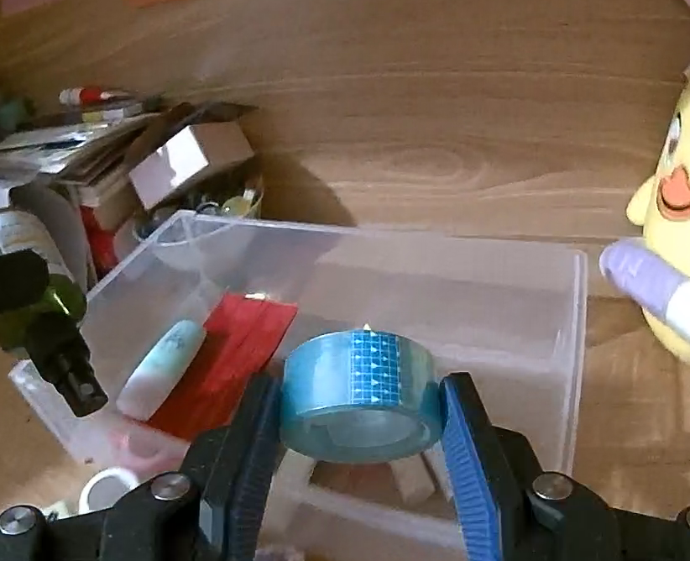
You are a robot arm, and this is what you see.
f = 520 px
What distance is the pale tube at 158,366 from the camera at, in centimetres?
about 26.2 centimetres

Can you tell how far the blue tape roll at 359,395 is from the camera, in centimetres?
about 10.7 centimetres

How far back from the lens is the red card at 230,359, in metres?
about 0.286 metres

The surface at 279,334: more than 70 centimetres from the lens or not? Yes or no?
no

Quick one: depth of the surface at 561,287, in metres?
about 0.259 metres

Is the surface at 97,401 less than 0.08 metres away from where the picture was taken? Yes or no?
no

